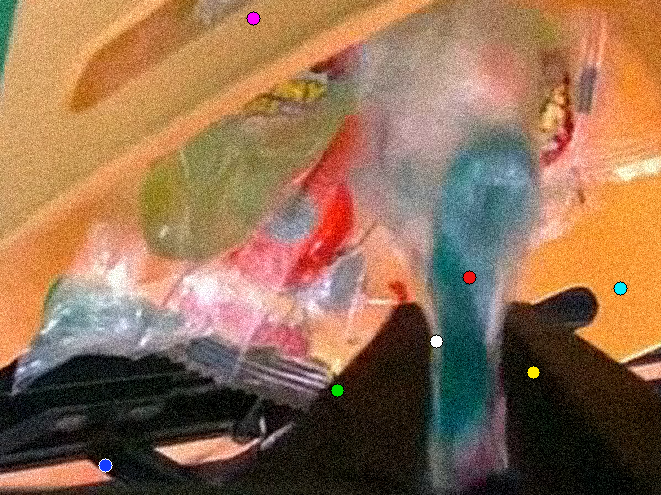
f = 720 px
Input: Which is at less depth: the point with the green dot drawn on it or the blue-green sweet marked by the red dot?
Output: The point with the green dot drawn on it, by the look of it.
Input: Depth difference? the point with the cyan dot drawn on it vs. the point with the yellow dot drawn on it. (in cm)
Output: The point with the cyan dot drawn on it sits 9.1 cm further back.
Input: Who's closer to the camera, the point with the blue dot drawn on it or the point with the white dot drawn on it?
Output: The point with the white dot drawn on it is in front.
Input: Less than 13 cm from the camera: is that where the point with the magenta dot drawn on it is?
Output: Yes.
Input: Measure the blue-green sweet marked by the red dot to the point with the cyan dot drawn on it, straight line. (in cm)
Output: 9.6 cm or so.
